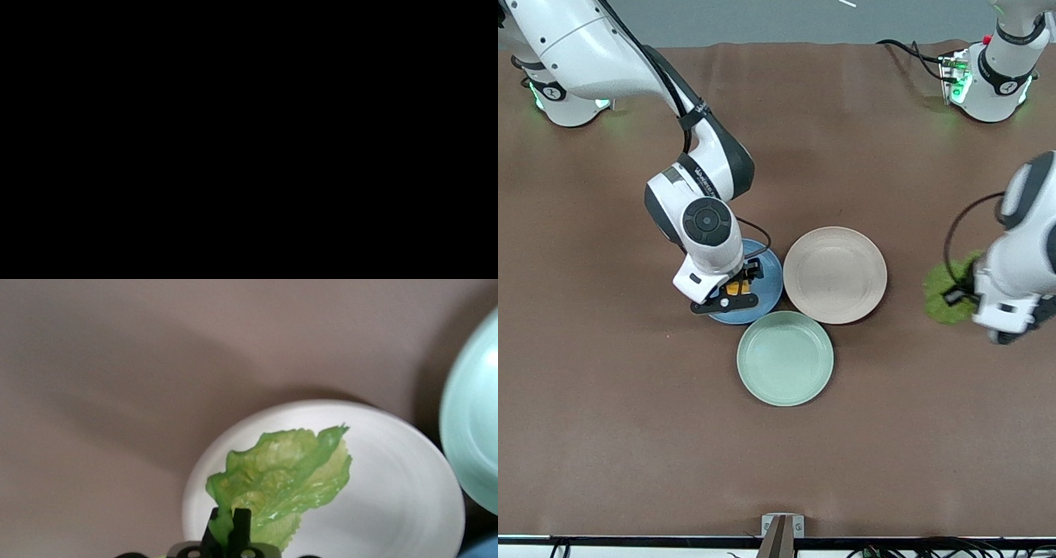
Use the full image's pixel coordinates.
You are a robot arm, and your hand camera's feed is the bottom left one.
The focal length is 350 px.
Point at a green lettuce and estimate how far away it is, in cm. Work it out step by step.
Pixel: (285, 478)
Opposite edges: (212, 497), (345, 484)
Apparent span = sqrt((345 - 212)^2 + (497 - 484)^2) = 134 px
Actual span: about 6.7 cm
Depth = focal length * actual span / apparent span = 350 * 6.7 / 134 = 17.5 cm
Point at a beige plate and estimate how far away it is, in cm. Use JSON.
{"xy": [393, 532], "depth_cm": 30.4}
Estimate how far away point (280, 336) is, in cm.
27.2
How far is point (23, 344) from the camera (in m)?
0.293
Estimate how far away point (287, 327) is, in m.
0.269
